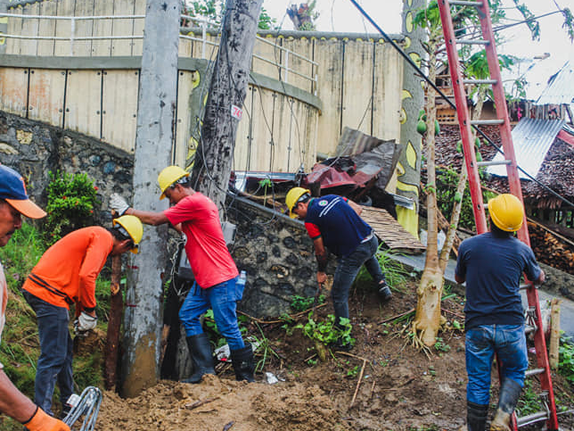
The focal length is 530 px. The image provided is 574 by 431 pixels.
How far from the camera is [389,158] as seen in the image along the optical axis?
9363 mm

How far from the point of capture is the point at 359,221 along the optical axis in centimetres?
591

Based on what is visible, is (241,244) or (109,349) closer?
(109,349)

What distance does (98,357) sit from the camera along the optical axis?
17.2 ft

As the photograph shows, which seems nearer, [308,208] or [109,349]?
[109,349]

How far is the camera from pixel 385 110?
34.0ft

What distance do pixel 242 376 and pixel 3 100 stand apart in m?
5.63

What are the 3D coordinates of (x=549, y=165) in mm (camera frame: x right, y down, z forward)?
(6023, -1152, 12908)

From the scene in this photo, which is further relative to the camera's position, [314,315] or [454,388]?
[314,315]

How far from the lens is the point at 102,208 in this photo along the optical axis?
24.1 ft

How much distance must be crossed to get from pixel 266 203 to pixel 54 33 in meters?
7.70

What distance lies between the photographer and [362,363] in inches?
222

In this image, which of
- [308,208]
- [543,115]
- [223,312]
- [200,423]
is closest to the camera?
[200,423]

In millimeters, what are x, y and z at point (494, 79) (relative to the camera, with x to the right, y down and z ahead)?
(1826, -1202, 4920)

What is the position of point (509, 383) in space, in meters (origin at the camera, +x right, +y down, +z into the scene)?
(1.73, 1.31, 4.35)

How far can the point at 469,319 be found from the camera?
438cm

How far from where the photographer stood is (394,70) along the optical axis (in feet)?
34.1

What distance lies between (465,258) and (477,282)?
0.80 feet

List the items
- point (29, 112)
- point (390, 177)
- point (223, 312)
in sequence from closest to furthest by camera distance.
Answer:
point (223, 312) → point (29, 112) → point (390, 177)

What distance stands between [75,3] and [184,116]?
6.72 m

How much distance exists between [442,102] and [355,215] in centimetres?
1117

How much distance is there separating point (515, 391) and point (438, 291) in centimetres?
160

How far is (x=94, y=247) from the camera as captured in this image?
424cm
